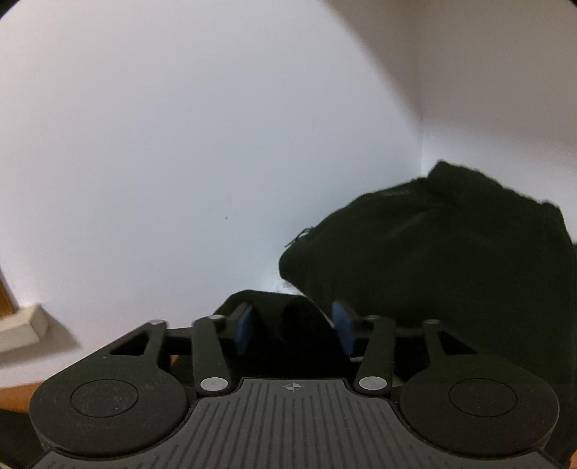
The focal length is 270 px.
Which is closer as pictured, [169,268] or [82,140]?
[82,140]

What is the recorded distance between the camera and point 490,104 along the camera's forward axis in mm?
239

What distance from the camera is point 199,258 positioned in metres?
0.259

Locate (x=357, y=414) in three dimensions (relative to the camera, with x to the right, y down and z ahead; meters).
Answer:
(0.013, 0.038, 0.049)

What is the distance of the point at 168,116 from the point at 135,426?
0.773 feet

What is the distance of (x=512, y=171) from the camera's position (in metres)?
0.244

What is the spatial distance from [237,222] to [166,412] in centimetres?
22.8

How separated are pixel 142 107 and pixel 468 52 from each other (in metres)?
0.380

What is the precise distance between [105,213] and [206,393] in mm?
221

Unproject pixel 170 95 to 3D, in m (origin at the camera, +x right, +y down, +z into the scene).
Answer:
(-0.113, -0.129, 0.196)

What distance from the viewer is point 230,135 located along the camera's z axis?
0.235m

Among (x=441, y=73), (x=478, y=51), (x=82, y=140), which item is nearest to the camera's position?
(x=82, y=140)

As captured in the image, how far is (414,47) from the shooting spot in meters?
0.284

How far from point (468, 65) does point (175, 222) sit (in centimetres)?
39.5

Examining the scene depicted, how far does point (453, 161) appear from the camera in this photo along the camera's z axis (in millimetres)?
321

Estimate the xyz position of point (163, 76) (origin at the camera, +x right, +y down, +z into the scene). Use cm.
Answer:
(-11.8, -14.6, 18.7)

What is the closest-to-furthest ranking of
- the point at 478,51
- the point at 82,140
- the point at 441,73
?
1. the point at 82,140
2. the point at 478,51
3. the point at 441,73

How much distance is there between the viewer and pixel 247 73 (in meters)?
0.219

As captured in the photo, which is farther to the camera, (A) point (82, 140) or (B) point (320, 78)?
(B) point (320, 78)

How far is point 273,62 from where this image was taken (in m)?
0.225

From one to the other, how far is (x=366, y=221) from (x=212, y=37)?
0.227 metres

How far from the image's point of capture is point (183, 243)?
24.7cm
